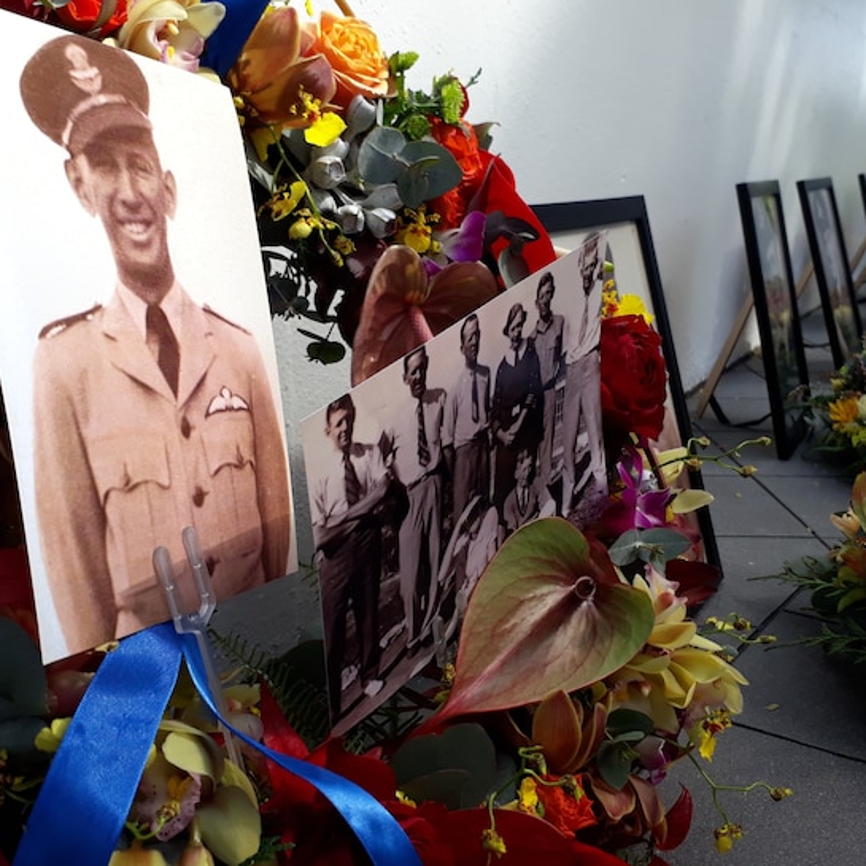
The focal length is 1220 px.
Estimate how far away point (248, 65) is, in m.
0.39
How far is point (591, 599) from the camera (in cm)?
41.5
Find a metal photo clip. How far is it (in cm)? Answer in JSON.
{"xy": [196, 618], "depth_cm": 32.9}
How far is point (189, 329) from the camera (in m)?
0.34
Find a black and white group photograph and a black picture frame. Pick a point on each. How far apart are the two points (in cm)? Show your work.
Black and white group photograph: pixel (450, 471), depth ≈ 40.9 cm
Black picture frame: pixel (645, 288), depth ≈ 96.6 cm
Offset across the image ≈ 17.3 cm
Depth offset = 96.6 - 40.9 = 55.7 cm
Distance = sqrt(offset across the image^2 + depth offset^2) = sqrt(17.3^2 + 55.7^2) = 58.3 cm
